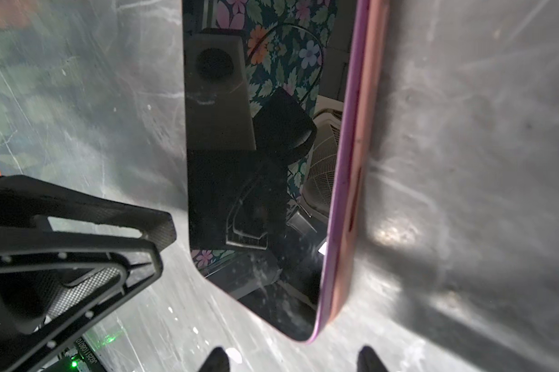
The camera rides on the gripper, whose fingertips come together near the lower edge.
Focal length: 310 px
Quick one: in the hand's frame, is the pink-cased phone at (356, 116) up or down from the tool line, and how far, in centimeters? 6.6 up
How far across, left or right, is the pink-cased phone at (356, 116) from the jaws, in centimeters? 2.1 to the right
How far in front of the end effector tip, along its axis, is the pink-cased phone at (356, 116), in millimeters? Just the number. 24
